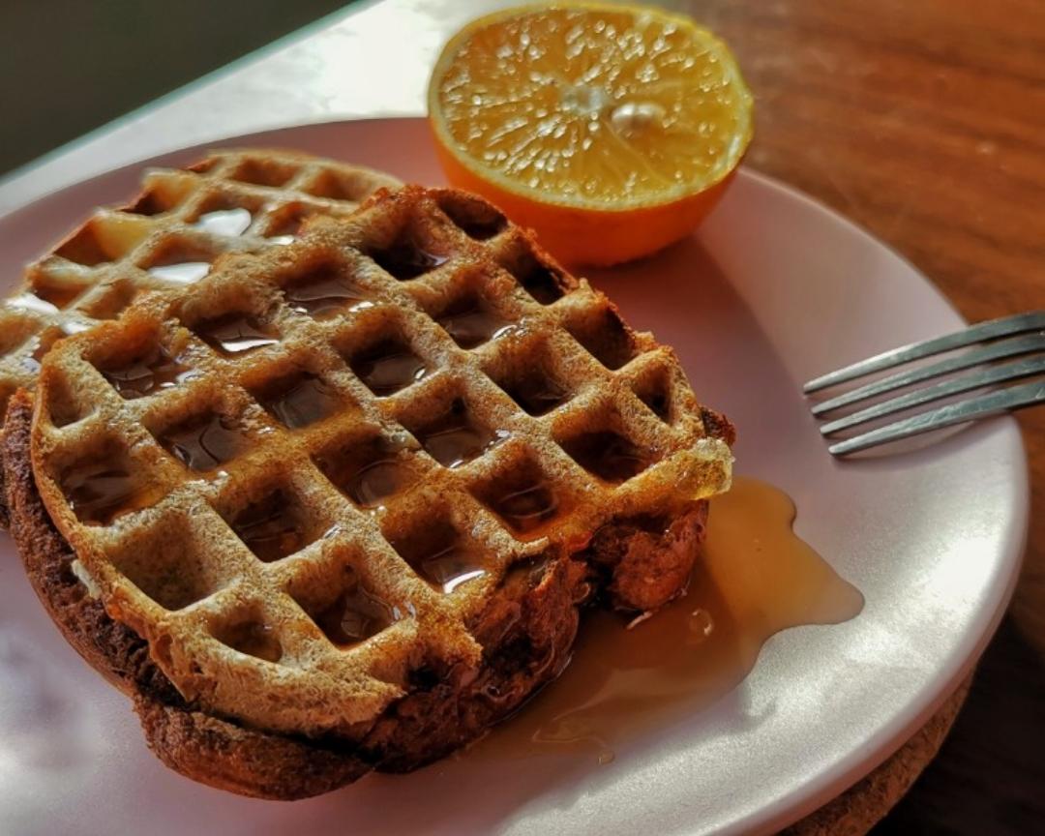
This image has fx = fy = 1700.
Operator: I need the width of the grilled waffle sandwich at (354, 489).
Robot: Approximately 11.5 cm
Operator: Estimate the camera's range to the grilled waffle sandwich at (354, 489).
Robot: Approximately 28.8 cm
